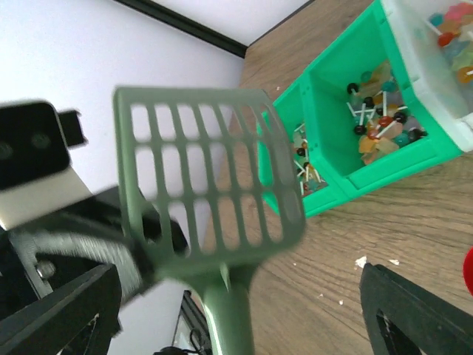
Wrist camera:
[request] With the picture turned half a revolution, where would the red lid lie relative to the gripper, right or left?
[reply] Left
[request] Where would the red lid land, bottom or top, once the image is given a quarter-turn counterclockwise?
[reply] Top
